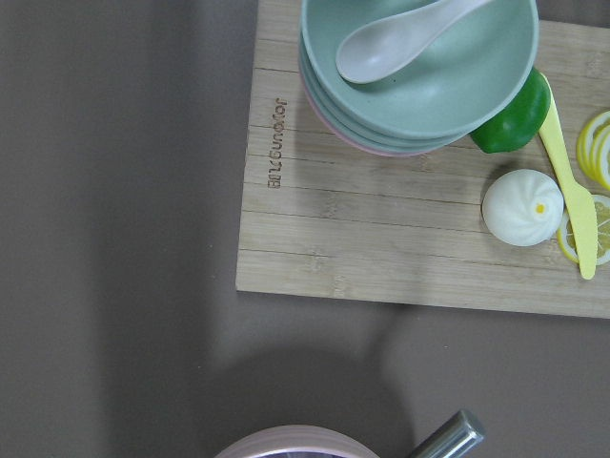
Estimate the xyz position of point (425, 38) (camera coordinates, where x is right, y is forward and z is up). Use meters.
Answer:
(0.075, 0.276, 0.118)

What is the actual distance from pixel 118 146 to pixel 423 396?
33.1 centimetres

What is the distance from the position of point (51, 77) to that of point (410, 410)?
1.332 feet

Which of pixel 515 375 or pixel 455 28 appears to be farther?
pixel 515 375

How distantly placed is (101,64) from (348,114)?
0.225 meters

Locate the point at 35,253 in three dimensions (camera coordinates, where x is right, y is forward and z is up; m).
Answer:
(-0.220, 0.359, -0.021)

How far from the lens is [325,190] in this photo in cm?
35.3

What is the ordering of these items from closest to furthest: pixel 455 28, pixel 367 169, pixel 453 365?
pixel 455 28, pixel 367 169, pixel 453 365

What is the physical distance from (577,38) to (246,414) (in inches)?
16.46

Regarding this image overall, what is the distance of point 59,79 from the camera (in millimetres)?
353

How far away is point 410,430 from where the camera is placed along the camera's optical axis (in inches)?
15.04

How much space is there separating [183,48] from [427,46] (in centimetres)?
19.6

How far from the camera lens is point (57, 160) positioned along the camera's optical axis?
1.168 ft

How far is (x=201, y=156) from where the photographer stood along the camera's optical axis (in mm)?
362

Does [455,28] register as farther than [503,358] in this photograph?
No

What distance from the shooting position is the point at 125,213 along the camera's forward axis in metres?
0.361

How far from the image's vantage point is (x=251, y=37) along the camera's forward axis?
0.359m

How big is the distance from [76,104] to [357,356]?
12.24 inches

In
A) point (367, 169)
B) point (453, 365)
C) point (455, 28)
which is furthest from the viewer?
point (453, 365)

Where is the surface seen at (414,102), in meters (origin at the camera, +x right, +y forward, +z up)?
(0.072, 0.294, 0.083)

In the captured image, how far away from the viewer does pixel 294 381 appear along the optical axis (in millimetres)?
375

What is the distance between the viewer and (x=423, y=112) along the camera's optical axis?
11.30 inches

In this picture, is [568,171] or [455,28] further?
[568,171]
